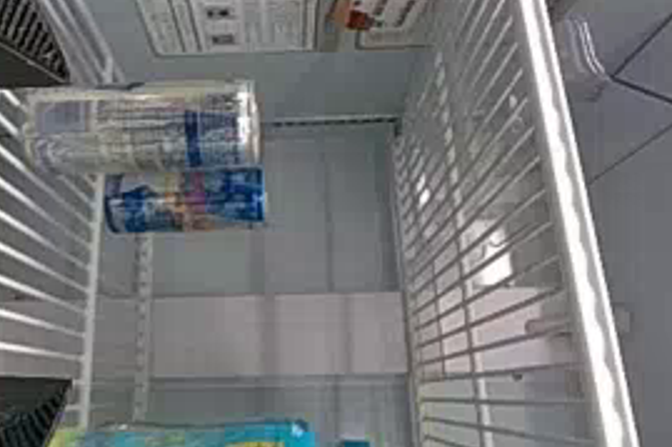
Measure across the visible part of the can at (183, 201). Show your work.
Physical size ≈ 13.0 cm
Edge pixels: (105, 206), (265, 197)
Apparent size = √((265 - 105)² + (206 - 197)²) = 160 px
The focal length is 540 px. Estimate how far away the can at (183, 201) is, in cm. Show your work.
Depth = focal length × physical size / apparent size = 540 × 13.0 / 160 = 43.9 cm
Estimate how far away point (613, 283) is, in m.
0.530
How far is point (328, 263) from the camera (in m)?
0.599
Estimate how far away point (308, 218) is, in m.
0.615
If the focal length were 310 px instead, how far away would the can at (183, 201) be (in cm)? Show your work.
Depth = focal length × physical size / apparent size = 310 × 13.0 / 160 = 25.2 cm
